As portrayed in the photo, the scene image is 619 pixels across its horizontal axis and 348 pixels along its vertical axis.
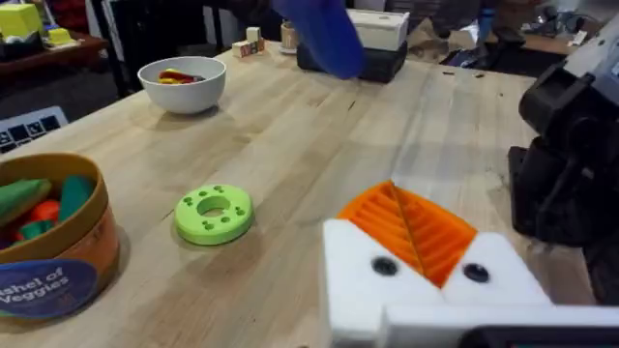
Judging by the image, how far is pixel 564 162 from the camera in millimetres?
411

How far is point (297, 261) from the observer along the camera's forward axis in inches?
14.45

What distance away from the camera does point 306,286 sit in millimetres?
342

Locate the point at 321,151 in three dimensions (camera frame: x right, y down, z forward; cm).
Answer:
(2.3, -4.1, 54.6)

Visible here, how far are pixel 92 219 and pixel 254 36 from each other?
2.530 ft

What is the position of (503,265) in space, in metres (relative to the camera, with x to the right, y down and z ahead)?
(0.064, 0.029, 0.115)

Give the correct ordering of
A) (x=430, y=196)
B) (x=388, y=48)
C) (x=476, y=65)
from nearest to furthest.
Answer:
(x=430, y=196)
(x=388, y=48)
(x=476, y=65)

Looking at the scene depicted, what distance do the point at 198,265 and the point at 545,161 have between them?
0.42 meters

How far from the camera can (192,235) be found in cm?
37.4

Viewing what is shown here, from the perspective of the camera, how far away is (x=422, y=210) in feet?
0.49

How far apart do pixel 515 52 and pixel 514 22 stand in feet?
0.88

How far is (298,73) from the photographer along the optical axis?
83.4 centimetres

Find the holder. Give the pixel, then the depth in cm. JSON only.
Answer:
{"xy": [427, 289], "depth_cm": 10.5}

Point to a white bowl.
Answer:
(183,82)

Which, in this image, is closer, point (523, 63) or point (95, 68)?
point (523, 63)

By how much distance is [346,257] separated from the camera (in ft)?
0.38

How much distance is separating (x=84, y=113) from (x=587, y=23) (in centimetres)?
327.4

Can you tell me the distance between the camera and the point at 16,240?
0.31 m

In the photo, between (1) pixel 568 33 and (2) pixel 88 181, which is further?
(1) pixel 568 33
